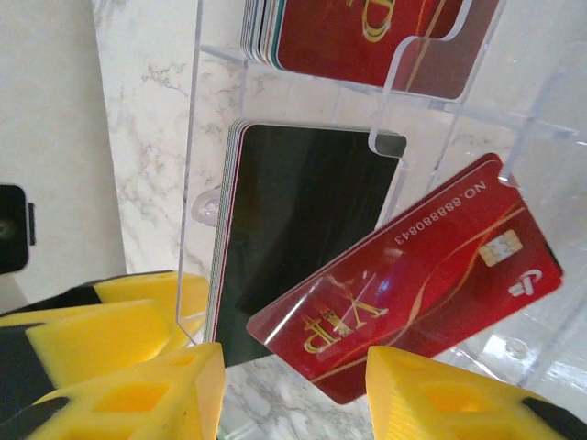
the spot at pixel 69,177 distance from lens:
48.9 cm
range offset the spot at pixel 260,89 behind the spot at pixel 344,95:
4.8 cm
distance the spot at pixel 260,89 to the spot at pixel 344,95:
7.0 cm
